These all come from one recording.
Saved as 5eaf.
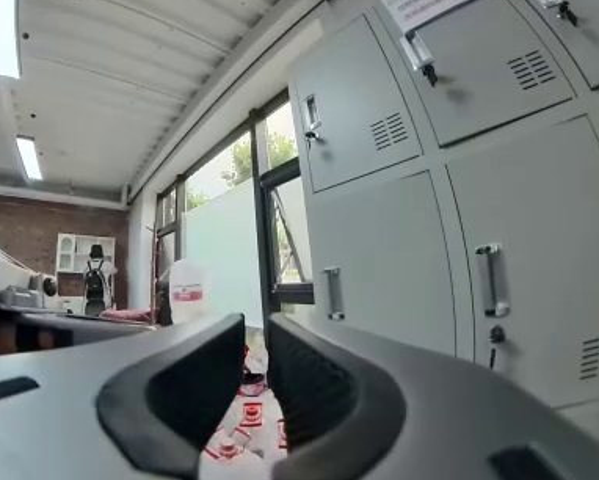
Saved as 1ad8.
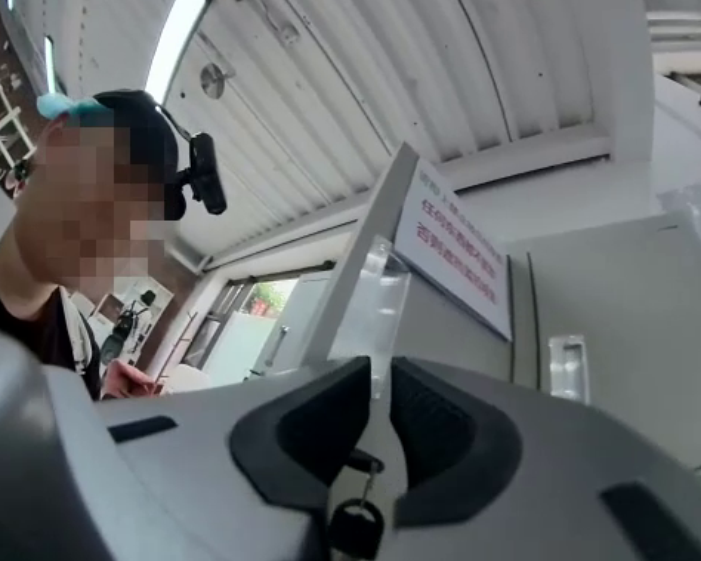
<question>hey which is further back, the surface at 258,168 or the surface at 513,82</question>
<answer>The surface at 258,168</answer>
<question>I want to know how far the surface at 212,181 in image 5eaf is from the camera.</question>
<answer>~263.6 centimetres</answer>
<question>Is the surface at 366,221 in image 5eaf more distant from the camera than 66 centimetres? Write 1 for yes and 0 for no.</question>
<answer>0</answer>
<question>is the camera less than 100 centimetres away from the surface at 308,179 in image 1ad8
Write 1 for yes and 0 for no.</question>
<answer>0</answer>
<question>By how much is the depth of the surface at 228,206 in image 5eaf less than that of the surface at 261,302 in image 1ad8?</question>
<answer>60.8 centimetres</answer>
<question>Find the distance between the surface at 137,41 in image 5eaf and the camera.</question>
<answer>~114.0 centimetres</answer>
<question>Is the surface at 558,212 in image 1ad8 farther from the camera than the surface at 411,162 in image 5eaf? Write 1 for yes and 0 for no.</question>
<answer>1</answer>
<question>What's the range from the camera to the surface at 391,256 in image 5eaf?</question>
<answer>~44.7 centimetres</answer>
